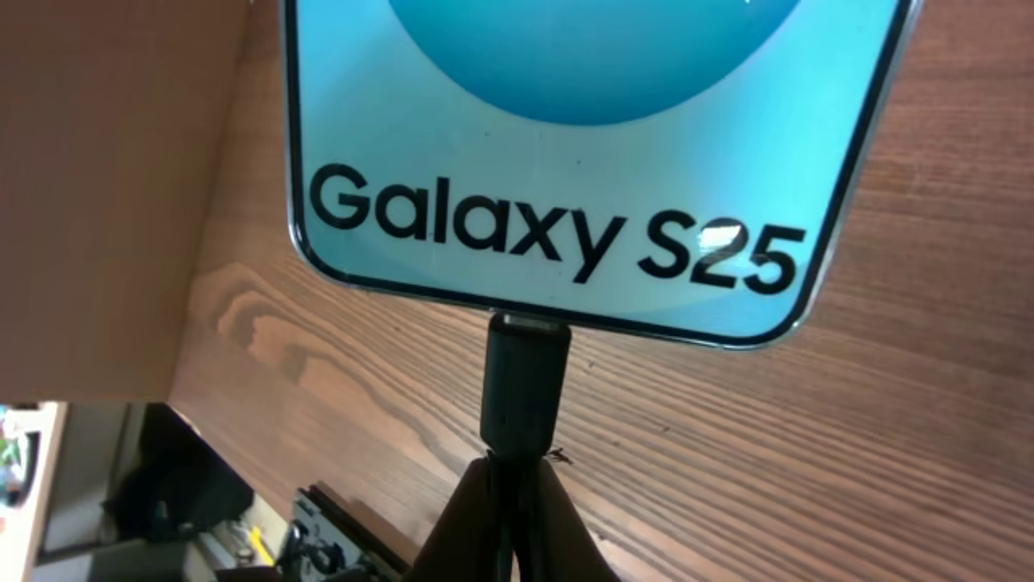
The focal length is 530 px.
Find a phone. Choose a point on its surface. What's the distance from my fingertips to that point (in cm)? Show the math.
Where the fingertips would meet: pixel (510, 482), depth: about 9.5 cm
Phone: pixel (575, 160), depth: about 6.1 cm
Ahead = object depth - fingertip depth = 6.1 - 9.5 = -3.4 cm
Right of the fingertips: about 0.8 cm
Down from the fingertips: about -5.0 cm
Total distance = sqrt(ahead^2 + right^2 + down^2) = sqrt((-3.4)^2 + 0.8^2 + (-5.0)^2) = 6.1 cm
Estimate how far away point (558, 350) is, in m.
0.080
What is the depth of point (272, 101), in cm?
67.9
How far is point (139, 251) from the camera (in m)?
0.704
